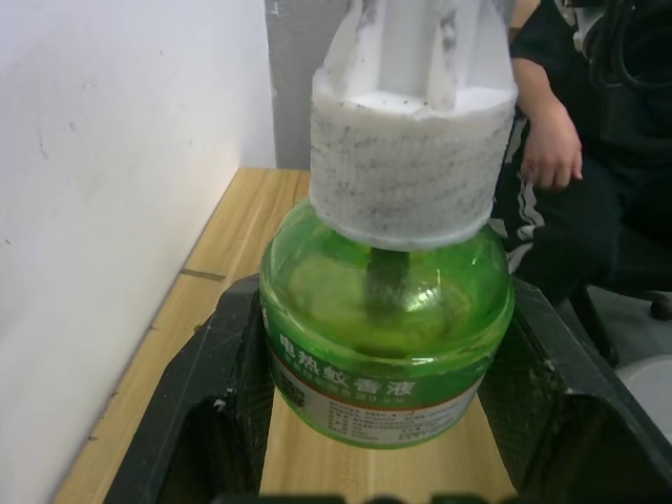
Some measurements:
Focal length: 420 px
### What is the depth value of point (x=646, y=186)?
82.0 centimetres

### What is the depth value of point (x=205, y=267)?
42.2 centimetres

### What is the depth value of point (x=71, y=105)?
25.0 centimetres

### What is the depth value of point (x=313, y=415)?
7.0 centimetres

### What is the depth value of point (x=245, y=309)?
7.2 centimetres

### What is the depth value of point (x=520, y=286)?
7.7 centimetres

